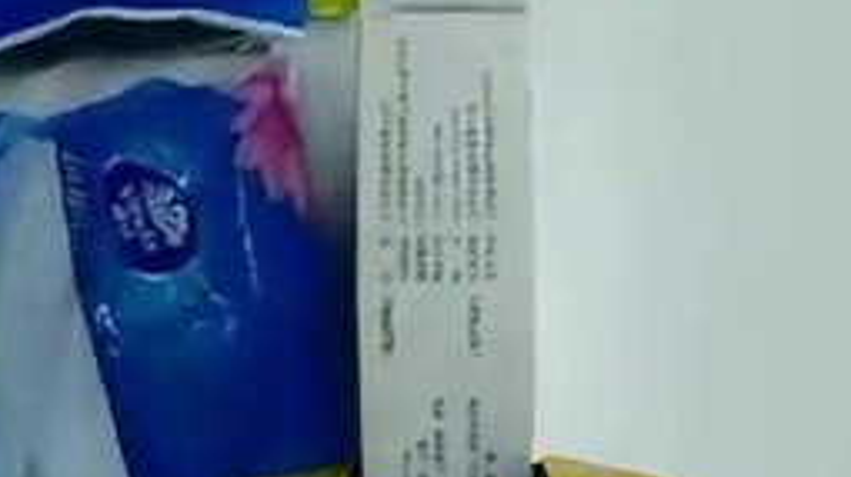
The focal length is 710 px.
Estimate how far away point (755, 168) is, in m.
0.19
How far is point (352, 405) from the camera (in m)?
0.12
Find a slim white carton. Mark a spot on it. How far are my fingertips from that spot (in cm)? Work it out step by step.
Where the fingertips would meet: at (506, 443), depth ≈ 12.8 cm
Slim white carton: at (445, 325), depth ≈ 10.3 cm
Forward = object depth - fingertip depth = 10.3 - 12.8 = -2.5 cm
Right of the fingertips ≈ -1.2 cm
Down from the fingertips ≈ -3.0 cm
Straight-line distance = √(forward² + right² + down²) = √((-2.5)² + (-1.2)² + (-3.0)²) = 4.1 cm
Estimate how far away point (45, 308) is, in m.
0.10
